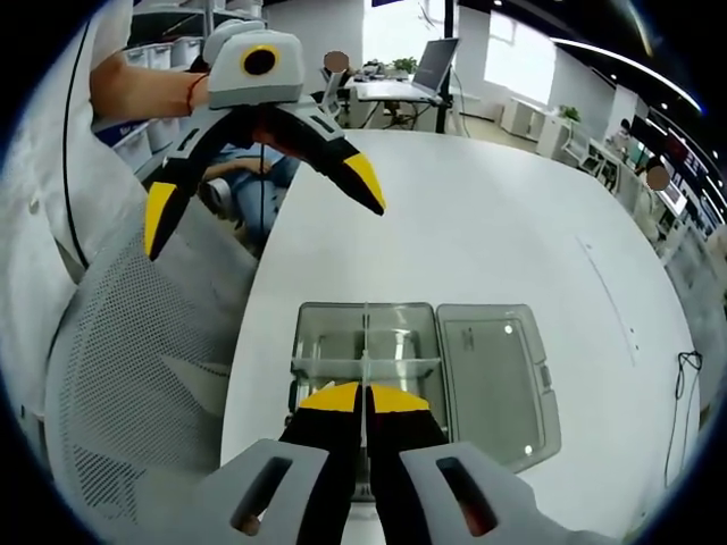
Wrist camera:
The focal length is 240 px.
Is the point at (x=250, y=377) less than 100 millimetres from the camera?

No

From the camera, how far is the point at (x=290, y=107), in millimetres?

The point at (x=290, y=107) sits about 156 millimetres away.

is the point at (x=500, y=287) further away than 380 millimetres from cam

No

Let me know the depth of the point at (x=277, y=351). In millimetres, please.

Estimated at 222 millimetres.

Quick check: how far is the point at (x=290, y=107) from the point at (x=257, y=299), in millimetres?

Approximately 206 millimetres.

